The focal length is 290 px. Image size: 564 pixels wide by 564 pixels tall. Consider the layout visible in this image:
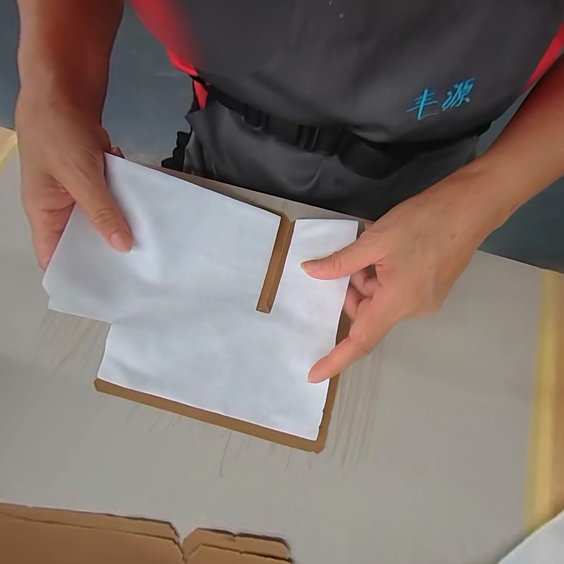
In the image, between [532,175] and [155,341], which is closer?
[532,175]

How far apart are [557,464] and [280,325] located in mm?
234

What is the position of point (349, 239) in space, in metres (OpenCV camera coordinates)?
(0.055, -0.035, 0.235)

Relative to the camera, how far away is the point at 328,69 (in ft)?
0.564

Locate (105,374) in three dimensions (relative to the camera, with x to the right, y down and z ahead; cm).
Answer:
(-14.4, 7.6, 23.3)

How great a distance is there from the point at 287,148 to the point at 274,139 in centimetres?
1.6

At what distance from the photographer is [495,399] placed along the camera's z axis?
0.767ft

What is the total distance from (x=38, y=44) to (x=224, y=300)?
0.769 feet

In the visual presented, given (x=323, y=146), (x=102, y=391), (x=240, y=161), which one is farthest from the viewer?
(x=240, y=161)

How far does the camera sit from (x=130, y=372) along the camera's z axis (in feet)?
0.762

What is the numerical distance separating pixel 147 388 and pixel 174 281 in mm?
90

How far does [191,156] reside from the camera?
0.419 m

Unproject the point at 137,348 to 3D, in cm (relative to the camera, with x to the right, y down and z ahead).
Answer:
(-12.0, 5.5, 23.7)

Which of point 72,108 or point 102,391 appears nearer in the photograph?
point 72,108

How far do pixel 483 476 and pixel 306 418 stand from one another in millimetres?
140

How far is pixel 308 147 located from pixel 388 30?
12.1 cm

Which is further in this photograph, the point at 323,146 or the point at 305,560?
the point at 323,146

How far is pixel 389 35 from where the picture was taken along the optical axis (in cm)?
15.5

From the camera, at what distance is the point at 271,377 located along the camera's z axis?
0.769ft

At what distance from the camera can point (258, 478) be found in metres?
0.216

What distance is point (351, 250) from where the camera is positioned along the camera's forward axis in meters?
0.214

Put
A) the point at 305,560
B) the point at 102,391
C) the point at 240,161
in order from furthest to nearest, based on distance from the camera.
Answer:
the point at 240,161 > the point at 102,391 > the point at 305,560

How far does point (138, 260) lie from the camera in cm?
24.3
